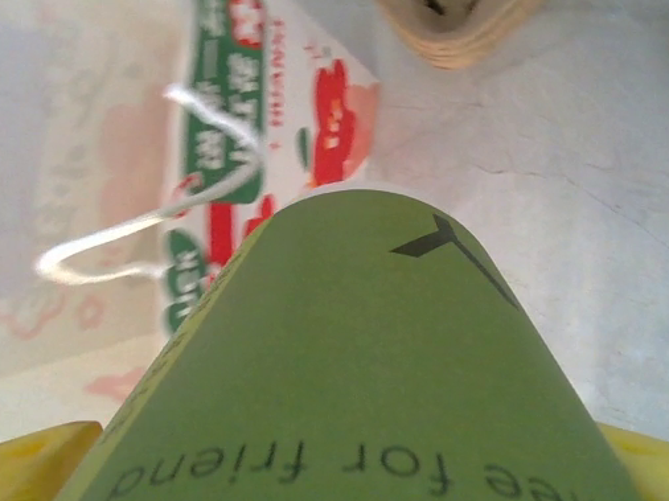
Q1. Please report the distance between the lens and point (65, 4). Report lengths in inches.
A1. ~9.6 inches.

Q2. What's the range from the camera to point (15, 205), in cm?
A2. ~24.2 centimeters.

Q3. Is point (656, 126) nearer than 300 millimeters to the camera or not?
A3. Nope.

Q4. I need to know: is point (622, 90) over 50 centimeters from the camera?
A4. Nope.

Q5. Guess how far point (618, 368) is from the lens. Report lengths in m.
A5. ~0.378 meters.

